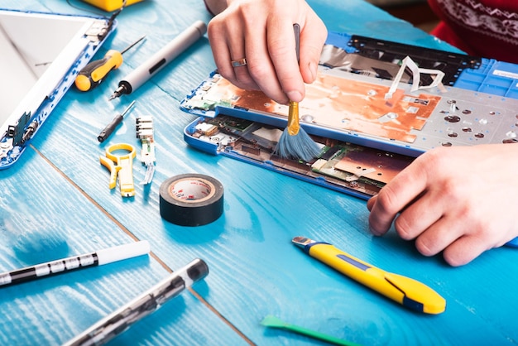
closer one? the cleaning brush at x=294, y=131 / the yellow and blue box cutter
yellow and blue box cutter
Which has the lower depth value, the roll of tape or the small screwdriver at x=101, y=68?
roll of tape
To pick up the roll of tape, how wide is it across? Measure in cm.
5.8
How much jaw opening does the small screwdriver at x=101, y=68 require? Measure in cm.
2.2
